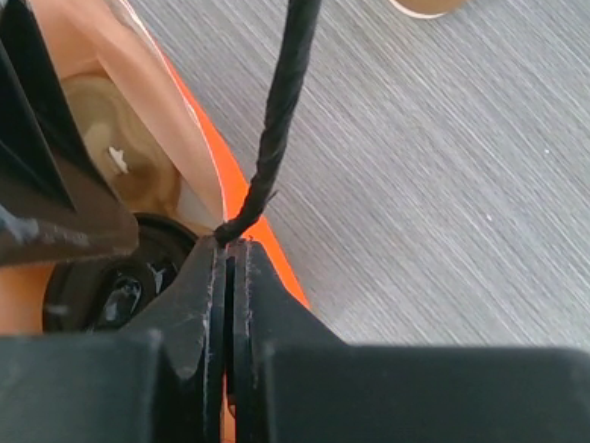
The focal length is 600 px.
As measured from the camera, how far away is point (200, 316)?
0.093 meters

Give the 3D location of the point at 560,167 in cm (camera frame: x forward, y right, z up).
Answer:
(42.6, 18.4, 3.8)

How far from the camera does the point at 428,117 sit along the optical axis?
1.375 feet

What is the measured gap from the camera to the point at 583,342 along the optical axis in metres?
0.415

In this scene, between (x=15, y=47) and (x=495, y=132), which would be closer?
(x=15, y=47)

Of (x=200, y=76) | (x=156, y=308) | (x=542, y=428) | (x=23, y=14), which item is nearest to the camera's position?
(x=542, y=428)

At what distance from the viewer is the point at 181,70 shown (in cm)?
40.4

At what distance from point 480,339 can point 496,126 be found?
0.146 m

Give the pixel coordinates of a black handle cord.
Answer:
[281,78]

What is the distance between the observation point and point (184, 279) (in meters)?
0.111

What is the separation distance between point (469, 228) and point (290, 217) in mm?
122

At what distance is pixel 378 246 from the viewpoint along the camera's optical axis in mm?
406

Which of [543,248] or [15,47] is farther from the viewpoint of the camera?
[543,248]

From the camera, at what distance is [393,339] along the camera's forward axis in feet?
1.317

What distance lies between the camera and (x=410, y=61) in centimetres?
42.2

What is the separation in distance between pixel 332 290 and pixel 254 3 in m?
0.208

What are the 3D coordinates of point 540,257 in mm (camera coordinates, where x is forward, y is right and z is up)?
(418, 165, -23)

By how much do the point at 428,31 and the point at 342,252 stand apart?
171 millimetres
